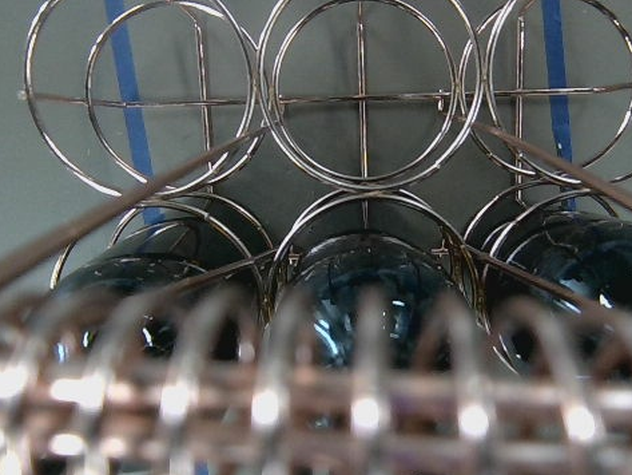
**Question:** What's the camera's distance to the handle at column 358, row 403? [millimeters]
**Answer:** Roughly 105 millimeters.

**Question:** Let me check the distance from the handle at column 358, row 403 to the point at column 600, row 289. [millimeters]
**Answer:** Estimated: 118 millimeters.

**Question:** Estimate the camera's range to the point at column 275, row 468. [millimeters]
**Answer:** 108 millimeters from the camera.

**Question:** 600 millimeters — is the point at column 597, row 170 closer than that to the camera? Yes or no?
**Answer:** yes

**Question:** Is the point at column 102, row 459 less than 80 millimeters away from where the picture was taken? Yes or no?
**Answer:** no

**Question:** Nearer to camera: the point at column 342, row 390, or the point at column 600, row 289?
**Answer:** Closer: the point at column 342, row 390

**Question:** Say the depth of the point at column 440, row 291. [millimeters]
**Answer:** Roughly 197 millimeters from the viewpoint.

